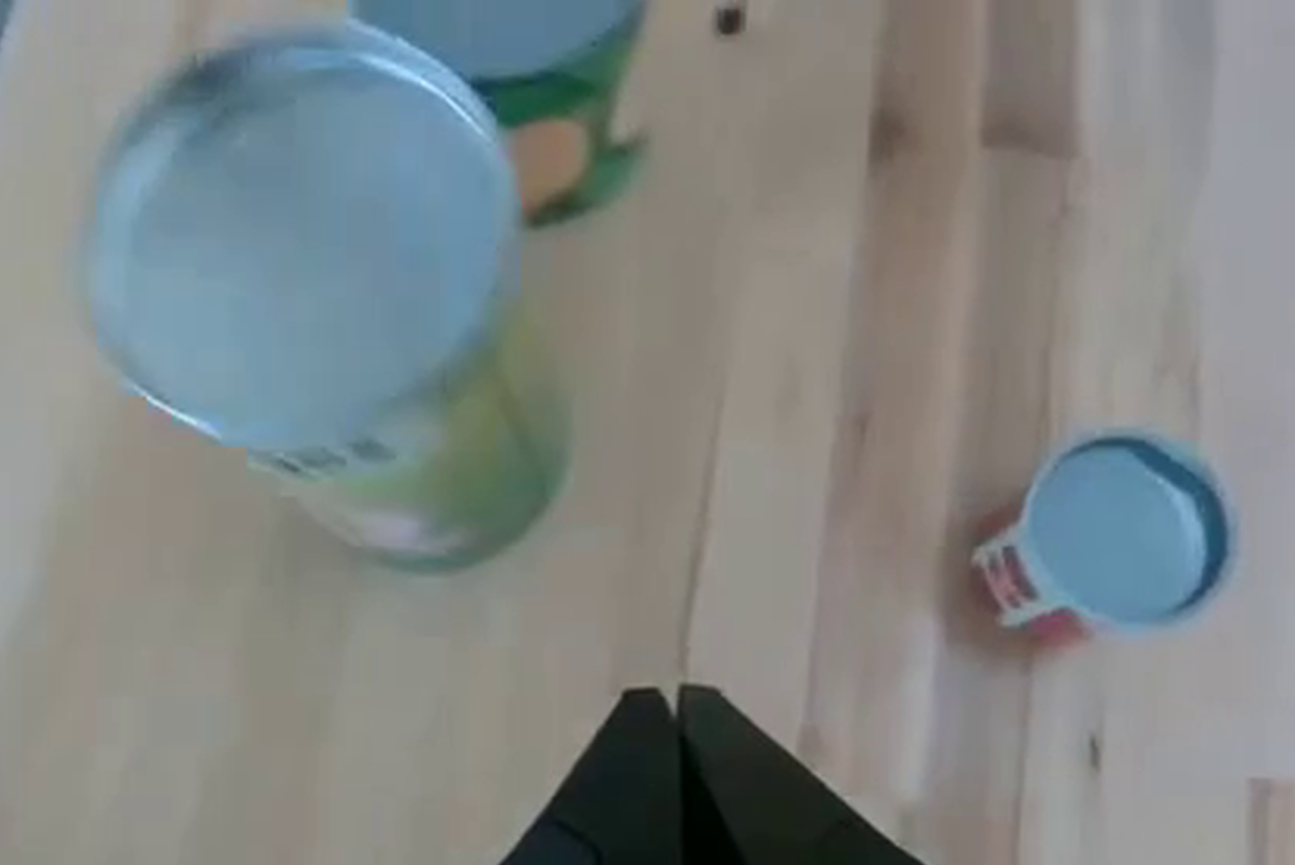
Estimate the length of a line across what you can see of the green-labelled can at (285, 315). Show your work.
True span ≈ 6.2 cm
Edge pixels: (114, 352), (517, 267)
Span in pixels = √((517 - 114)² + (352 - 267)²) = 412 px
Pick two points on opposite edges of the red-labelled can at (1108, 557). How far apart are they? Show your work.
True span ≈ 5.9 cm
Edge pixels: (1057, 455), (1144, 628)
Span in pixels = √((1144 - 1057)² + (628 - 455)²) = 194 px
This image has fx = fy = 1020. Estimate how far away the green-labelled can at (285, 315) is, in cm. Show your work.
Distance from the camera = focal length × true span / span in pixels = 1020 × 6.2 / 412 = 15.3 cm
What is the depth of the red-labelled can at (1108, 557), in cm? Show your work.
Distance from the camera = focal length × true span / span in pixels = 1020 × 5.9 / 194 = 31.0 cm
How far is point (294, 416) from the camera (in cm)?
14.7
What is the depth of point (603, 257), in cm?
41.1
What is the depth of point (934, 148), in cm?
40.9
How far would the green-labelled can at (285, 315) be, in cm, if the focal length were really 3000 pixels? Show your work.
Distance from the camera = focal length × true span / span in pixels = 3000 × 6.2 / 412 = 45.1 cm
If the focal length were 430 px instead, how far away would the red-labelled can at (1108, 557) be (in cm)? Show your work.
Distance from the camera = focal length × true span / span in pixels = 430 × 5.9 / 194 = 13.1 cm
